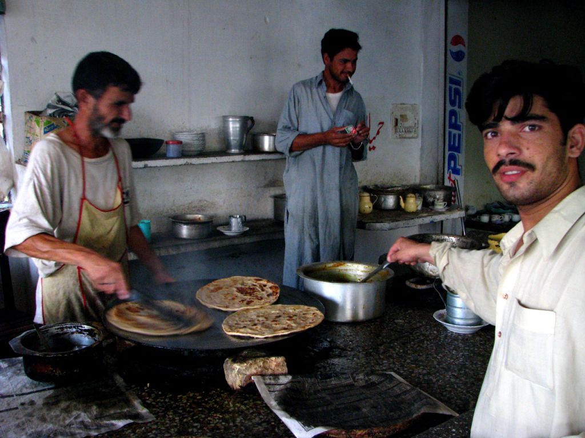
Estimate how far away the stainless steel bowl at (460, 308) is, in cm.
229.9
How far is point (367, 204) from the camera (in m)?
4.898
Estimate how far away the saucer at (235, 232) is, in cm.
438.3
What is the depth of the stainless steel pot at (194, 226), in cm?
419.1
